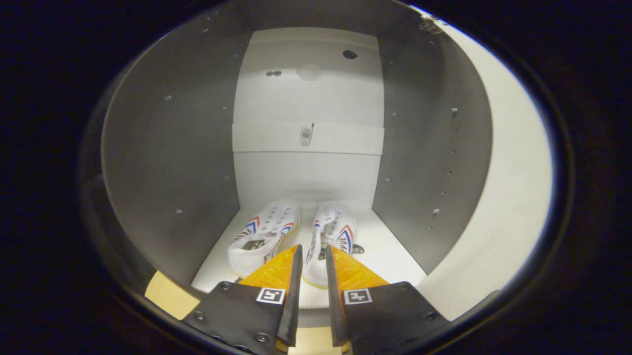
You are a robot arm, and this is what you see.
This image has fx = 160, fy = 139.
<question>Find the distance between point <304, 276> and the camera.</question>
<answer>~17.4 centimeters</answer>
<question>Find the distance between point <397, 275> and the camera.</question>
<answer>~18.2 centimeters</answer>
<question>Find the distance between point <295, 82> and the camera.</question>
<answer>~27.9 centimeters</answer>
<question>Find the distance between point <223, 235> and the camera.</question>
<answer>~25.2 centimeters</answer>
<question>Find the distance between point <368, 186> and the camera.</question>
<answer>~37.5 centimeters</answer>
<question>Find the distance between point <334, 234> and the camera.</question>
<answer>~24.4 centimeters</answer>
